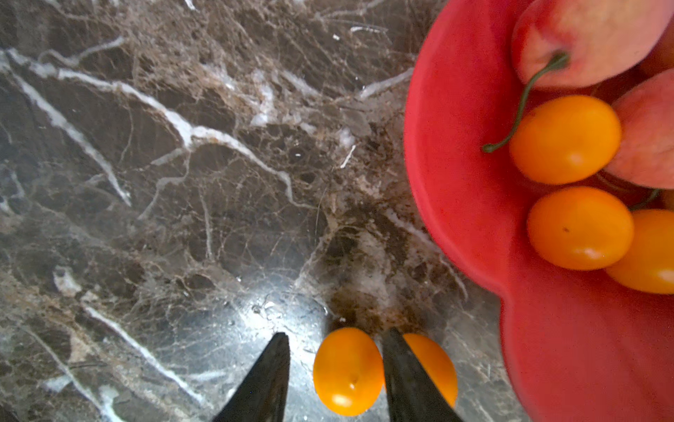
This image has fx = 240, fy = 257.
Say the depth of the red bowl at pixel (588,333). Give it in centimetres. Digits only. 9.9
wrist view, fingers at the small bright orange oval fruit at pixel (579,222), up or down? up
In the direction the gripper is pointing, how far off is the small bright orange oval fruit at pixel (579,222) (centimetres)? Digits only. 2.0
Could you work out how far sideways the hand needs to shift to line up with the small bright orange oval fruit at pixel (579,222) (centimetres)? 9.6 to the right
